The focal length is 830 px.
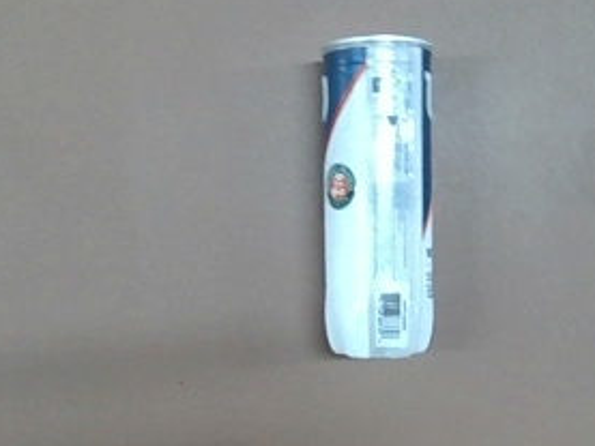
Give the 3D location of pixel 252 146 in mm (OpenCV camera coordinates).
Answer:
(-33, -54, 623)

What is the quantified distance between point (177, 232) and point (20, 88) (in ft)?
0.500

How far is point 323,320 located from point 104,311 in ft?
0.540

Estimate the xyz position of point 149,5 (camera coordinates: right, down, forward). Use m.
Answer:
(-0.105, -0.153, 0.622)

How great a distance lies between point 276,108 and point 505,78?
0.168m

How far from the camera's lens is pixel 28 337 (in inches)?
24.70

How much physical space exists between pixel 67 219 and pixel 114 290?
62 millimetres

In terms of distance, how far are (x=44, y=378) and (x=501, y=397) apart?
1.146 feet

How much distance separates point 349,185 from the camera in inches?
21.87

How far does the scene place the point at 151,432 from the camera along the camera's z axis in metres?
0.627

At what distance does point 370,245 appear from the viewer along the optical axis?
552 mm

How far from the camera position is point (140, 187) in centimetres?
62.4

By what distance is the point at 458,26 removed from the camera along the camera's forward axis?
61.7 centimetres

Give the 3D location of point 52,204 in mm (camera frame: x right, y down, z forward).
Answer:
(-180, -12, 626)

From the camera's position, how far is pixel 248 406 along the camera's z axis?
62.5 cm

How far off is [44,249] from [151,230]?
82 millimetres

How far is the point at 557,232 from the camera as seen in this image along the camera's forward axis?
24.32 inches

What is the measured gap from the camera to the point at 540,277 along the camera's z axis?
0.619m
